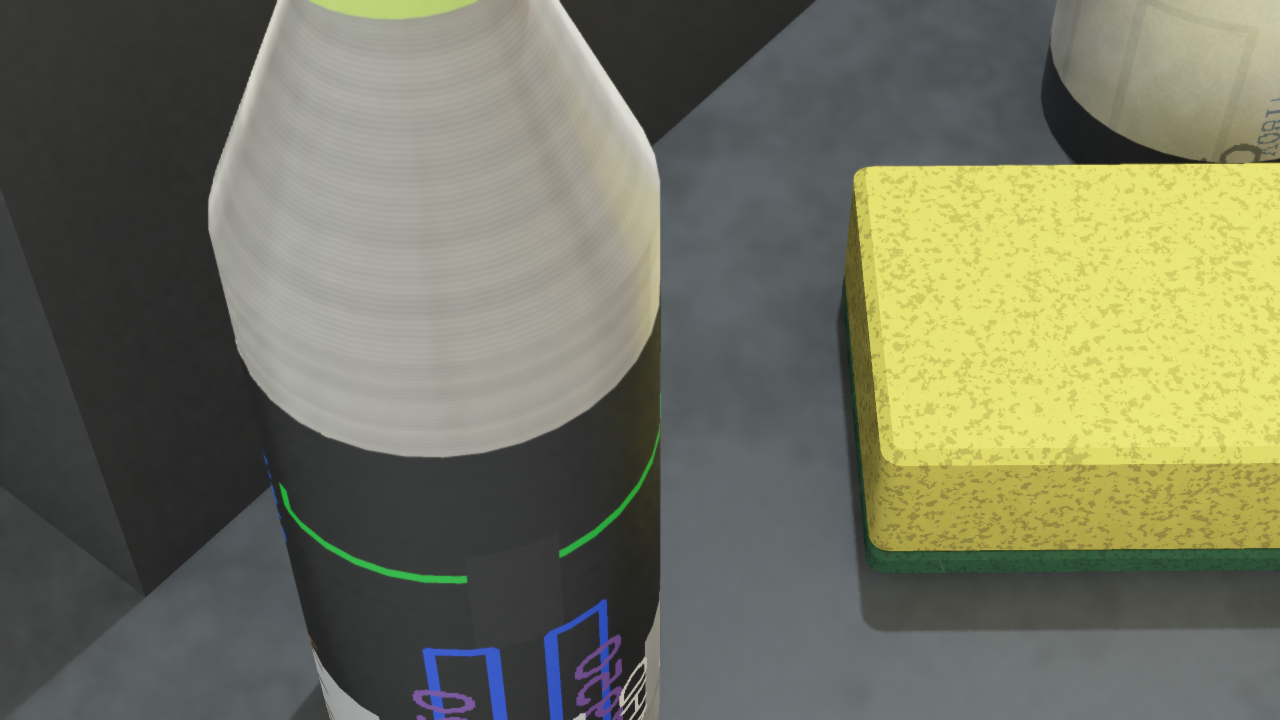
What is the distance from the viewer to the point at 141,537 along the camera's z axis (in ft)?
1.15

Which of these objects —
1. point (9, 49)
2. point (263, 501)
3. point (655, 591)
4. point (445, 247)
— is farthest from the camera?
point (263, 501)

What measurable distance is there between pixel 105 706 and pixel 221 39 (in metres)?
0.12

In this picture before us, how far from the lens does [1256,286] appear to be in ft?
1.18

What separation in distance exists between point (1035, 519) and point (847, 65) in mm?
137

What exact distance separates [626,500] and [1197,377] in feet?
0.39

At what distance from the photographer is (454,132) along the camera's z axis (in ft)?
0.73

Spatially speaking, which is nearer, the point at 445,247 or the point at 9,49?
the point at 445,247

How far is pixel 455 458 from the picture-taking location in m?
0.25

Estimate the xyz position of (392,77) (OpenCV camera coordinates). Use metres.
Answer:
(-0.027, -0.030, 0.219)

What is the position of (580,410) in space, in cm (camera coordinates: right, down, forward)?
(-0.7, 0.6, 25.2)

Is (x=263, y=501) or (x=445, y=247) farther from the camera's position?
(x=263, y=501)

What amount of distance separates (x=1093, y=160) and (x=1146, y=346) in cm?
8.2

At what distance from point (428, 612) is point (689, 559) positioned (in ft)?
0.32

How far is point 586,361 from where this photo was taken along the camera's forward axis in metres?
0.25

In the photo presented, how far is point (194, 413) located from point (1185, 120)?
0.20 m

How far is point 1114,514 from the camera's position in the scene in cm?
34.8

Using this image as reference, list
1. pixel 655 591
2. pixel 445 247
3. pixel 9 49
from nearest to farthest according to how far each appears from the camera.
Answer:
pixel 445 247 < pixel 9 49 < pixel 655 591

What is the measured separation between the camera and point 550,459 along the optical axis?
10.03 inches

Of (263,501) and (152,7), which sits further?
(263,501)

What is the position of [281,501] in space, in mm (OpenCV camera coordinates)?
(-49, 19, 278)

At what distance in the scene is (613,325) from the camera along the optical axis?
246mm

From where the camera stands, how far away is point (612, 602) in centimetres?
29.1
